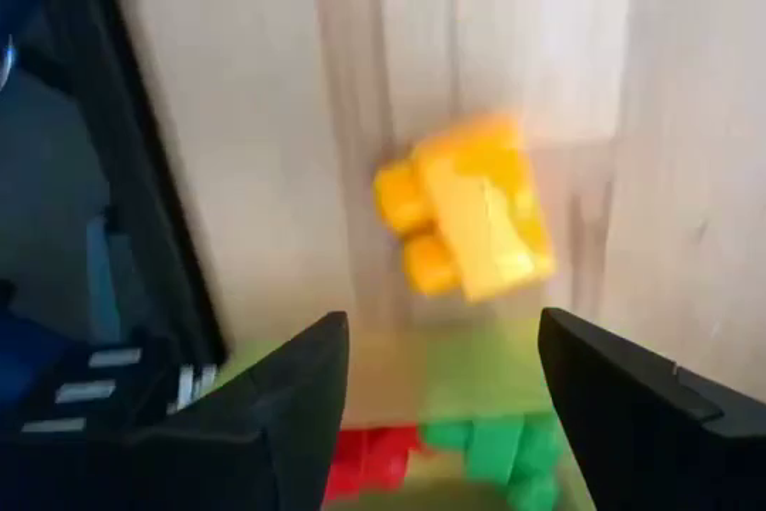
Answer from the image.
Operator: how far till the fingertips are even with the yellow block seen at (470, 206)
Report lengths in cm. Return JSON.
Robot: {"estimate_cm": 7.2}
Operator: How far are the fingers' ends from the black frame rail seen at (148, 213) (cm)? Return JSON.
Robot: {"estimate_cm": 15.4}
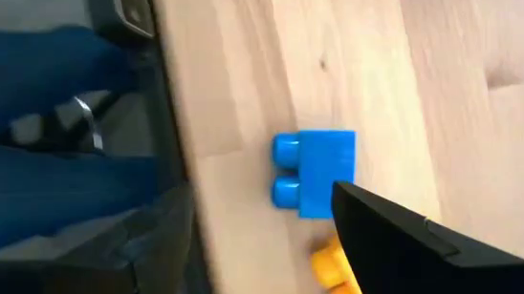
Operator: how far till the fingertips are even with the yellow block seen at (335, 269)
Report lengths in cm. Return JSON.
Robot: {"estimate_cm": 8.0}
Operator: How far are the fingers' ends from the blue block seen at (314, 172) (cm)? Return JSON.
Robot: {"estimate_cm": 11.8}
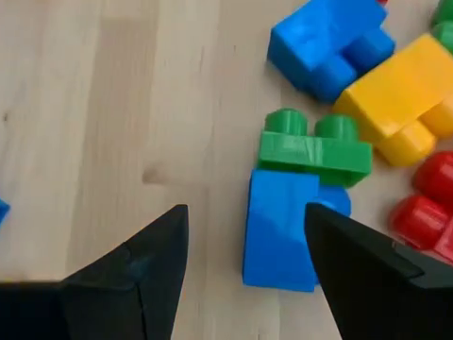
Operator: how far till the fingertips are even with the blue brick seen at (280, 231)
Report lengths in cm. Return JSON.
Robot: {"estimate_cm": 4.6}
